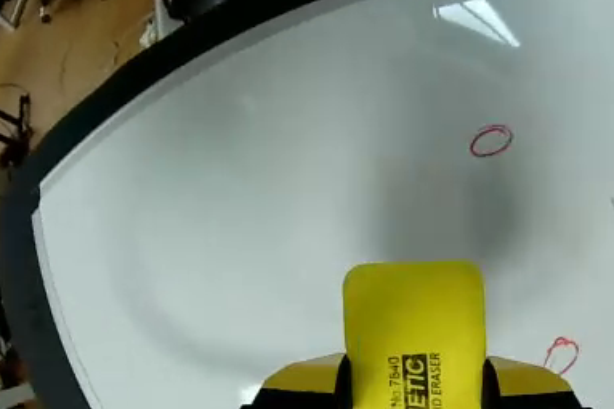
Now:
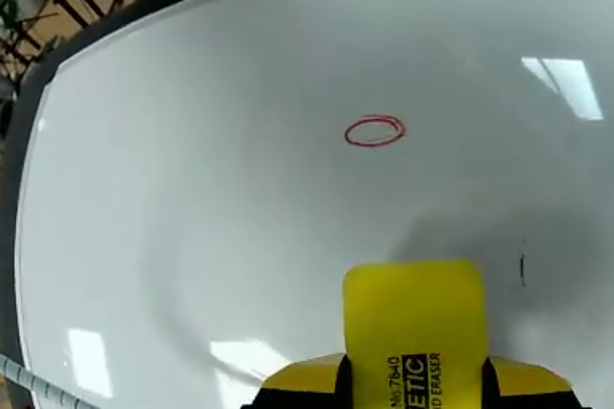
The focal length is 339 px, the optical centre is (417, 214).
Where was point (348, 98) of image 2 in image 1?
[457, 118]
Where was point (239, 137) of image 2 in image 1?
[374, 182]
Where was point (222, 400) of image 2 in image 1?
out of view
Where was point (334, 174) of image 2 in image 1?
[478, 185]
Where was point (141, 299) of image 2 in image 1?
hidden
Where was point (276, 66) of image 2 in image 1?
[371, 104]
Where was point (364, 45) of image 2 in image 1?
[442, 67]
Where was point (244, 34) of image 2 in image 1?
[309, 79]
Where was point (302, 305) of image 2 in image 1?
[498, 297]
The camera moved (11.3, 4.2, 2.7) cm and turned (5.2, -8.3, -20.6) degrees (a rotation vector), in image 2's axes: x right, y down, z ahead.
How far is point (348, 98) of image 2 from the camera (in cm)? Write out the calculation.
In image 1: (457, 118)
Lens distortion: too large to triangulate
Depth ≈ 18.5 cm
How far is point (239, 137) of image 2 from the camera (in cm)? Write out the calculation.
In image 1: (374, 182)
Lens distortion: too large to triangulate
Depth ≈ 17.7 cm
